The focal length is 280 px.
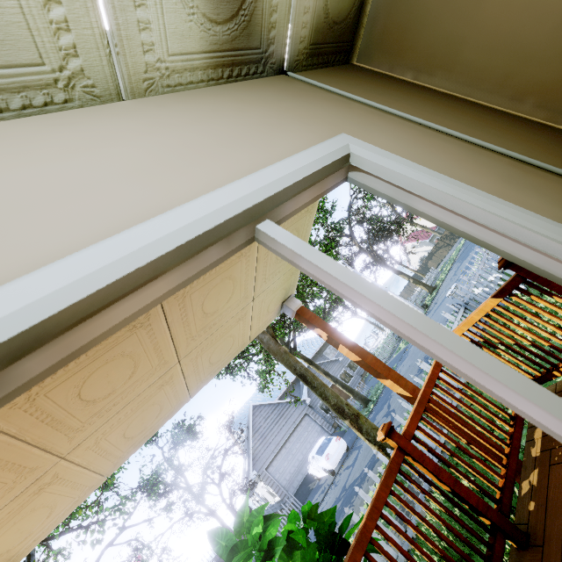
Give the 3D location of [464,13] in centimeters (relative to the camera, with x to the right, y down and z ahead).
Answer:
(111, -161, 170)

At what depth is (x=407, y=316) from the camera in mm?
607

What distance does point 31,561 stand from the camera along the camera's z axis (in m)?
13.5

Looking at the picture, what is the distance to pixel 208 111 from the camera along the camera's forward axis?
1131 millimetres

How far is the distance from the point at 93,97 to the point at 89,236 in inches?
29.7

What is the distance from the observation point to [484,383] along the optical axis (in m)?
0.56

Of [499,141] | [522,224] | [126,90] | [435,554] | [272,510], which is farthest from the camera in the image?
[272,510]

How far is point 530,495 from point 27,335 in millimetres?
3215

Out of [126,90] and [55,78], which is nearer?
[55,78]

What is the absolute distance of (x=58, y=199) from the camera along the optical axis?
0.65 m

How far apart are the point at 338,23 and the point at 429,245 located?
52.6 meters

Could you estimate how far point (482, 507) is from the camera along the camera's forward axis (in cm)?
202

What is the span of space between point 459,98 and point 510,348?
2196mm

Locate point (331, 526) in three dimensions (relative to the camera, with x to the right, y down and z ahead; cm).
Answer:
(48, 236, 270)

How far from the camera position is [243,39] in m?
1.34

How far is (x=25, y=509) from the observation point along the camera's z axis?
200 centimetres

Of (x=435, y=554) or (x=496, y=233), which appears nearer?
(x=496, y=233)

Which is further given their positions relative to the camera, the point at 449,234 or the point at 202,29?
the point at 449,234

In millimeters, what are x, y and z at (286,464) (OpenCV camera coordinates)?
(405, 13063, 19953)

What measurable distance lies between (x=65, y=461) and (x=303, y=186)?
259 centimetres

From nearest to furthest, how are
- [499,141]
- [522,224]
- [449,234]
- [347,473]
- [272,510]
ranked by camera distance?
[522,224]
[499,141]
[347,473]
[272,510]
[449,234]

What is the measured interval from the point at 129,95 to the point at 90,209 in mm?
732

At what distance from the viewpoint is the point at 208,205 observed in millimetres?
692
